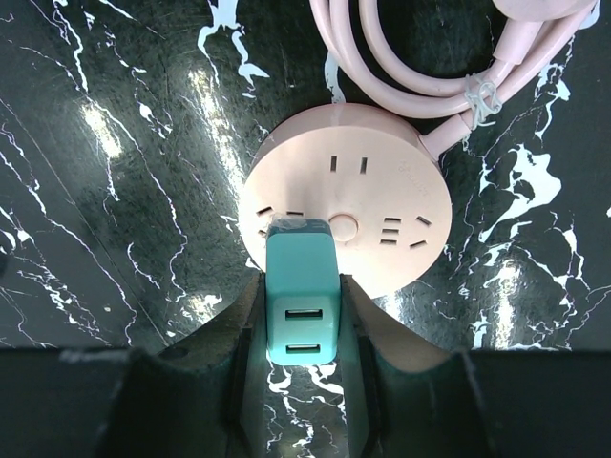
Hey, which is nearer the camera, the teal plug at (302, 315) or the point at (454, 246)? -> the teal plug at (302, 315)
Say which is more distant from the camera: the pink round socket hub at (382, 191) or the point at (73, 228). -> the point at (73, 228)
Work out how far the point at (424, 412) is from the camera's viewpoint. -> 0.048m
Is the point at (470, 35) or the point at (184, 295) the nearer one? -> the point at (470, 35)
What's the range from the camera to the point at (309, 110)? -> 0.169m
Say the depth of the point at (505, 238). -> 0.209m
